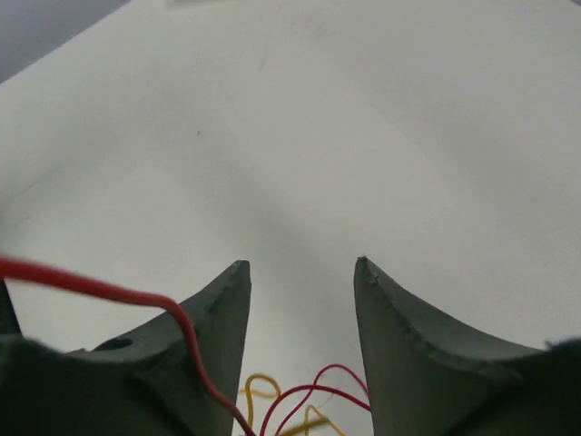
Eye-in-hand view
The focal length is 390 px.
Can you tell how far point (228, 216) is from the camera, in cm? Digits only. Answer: 41.4
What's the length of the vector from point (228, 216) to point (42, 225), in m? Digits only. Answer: 0.228
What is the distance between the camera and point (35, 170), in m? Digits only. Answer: 0.500
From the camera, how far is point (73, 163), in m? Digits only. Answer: 0.491
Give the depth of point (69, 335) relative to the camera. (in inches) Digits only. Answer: 15.8
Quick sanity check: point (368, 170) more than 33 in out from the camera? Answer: No
